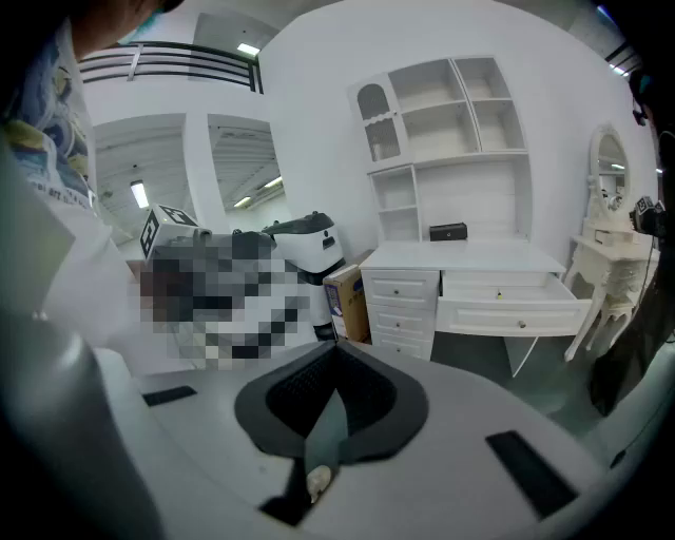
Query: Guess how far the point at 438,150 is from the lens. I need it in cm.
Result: ~79.6 cm
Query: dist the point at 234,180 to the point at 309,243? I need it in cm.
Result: ~410.8 cm
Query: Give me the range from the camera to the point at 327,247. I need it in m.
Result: ~1.169 m
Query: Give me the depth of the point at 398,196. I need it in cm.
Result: ~107.5 cm
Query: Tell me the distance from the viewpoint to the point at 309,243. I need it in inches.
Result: ~41.3 in
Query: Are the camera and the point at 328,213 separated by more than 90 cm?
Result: yes
